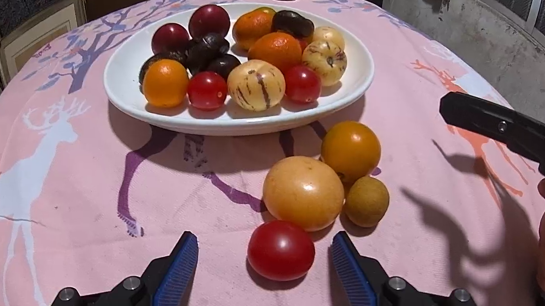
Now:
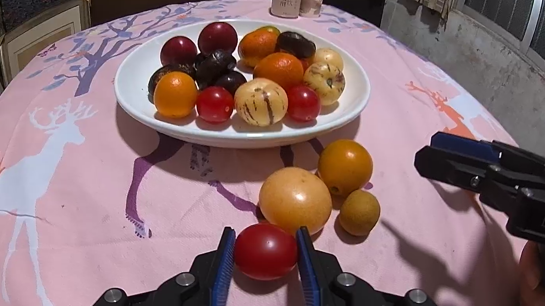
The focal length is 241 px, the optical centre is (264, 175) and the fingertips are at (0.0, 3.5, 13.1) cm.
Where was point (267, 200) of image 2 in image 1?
[272, 193]
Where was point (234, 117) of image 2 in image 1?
[229, 103]
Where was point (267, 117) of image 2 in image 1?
[263, 100]
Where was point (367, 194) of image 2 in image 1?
[375, 180]
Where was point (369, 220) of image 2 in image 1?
[377, 210]
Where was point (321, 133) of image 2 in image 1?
[322, 115]
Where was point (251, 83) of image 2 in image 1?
[245, 65]
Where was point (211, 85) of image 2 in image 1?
[202, 71]
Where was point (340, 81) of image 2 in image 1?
[341, 59]
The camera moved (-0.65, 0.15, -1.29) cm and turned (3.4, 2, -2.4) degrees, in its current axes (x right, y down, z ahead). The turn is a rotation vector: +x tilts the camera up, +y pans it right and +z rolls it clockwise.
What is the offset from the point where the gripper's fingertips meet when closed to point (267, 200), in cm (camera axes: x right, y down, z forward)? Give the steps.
Same point in image 1: (272, 193)
Lens distortion: small
With the camera's turn undone = (272, 193) rotated by (-3.4, -2, 2.4) degrees = (263, 208)
Disparity in y = 208 - 200 = 8 px, too small to triangulate
Estimated depth ≈ 13.3 cm
Right of the camera = (x - centre x) × depth / focal length = (267 - 264) × 13.3 / 241 = 0.2 cm
Down from the camera = (y - centre y) × depth / focal length = (200 - 175) × 13.3 / 241 = 1.4 cm
From the fingertips = (right, down, depth) - fingertips = (0.2, 1.4, 13.3) - (0.0, 3.5, 13.1) = (0.2, -2.1, 0.2) cm
Between the fingers? no
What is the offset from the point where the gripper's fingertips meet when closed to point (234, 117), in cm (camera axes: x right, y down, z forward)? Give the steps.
Same point in image 1: (229, 103)
Lens distortion: too large to triangulate
Estimated depth ≈ 19.3 cm
Right of the camera = (x - centre x) × depth / focal length = (234 - 264) × 19.3 / 241 = -2.4 cm
Down from the camera = (y - centre y) × depth / focal length = (117 - 175) × 19.3 / 241 = -4.6 cm
From the fingertips = (right, down, depth) - fingertips = (-2.4, -4.6, 19.3) - (0.0, 3.5, 13.1) = (-2.4, -8.1, 6.2) cm
Between the fingers? no
